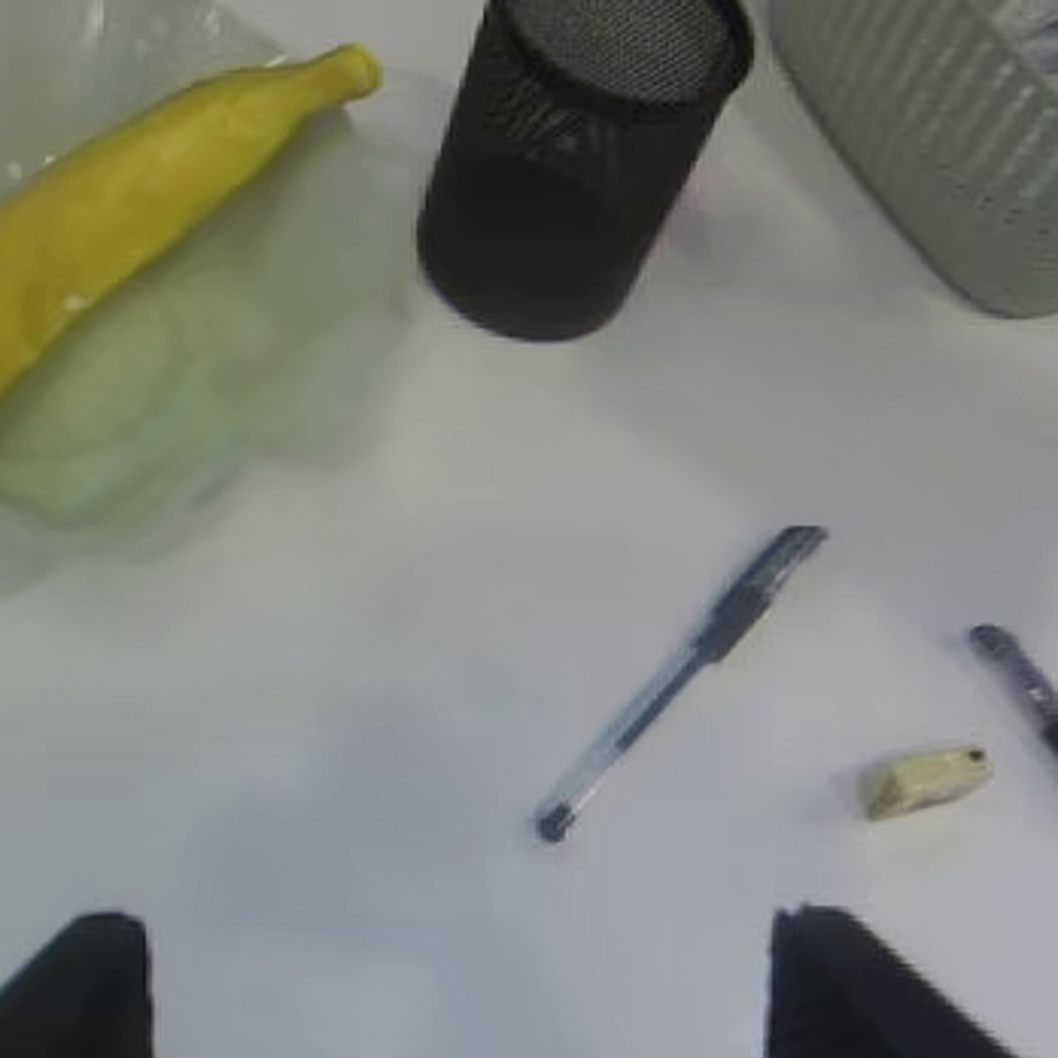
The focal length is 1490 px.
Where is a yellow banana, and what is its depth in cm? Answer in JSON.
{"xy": [41, 259], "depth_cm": 42.3}
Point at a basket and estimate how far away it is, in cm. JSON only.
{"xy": [1038, 217], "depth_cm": 52.7}
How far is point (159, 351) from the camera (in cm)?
47.0
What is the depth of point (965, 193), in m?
0.54
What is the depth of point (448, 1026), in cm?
39.1
